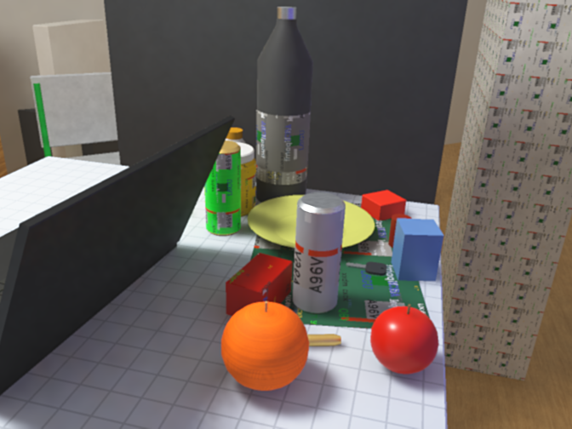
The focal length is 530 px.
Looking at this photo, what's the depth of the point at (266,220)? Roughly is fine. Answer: 81 cm.
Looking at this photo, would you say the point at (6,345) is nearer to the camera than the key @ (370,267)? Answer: Yes.
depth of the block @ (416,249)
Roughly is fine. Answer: 67 cm.
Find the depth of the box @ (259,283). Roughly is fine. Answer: 59 cm.
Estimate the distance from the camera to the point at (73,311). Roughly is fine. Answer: 53 cm.
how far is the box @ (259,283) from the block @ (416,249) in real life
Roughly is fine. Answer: 21 cm.
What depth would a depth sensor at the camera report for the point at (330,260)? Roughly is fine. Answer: 58 cm.
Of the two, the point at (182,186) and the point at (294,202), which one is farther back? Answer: The point at (294,202).
